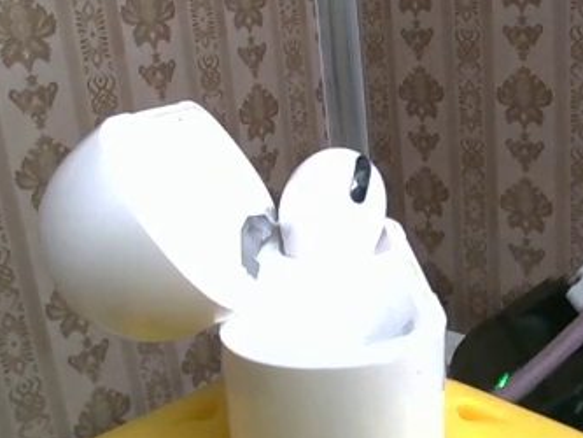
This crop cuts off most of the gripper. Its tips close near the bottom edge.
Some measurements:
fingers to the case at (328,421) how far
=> Approx. 1.5 inches
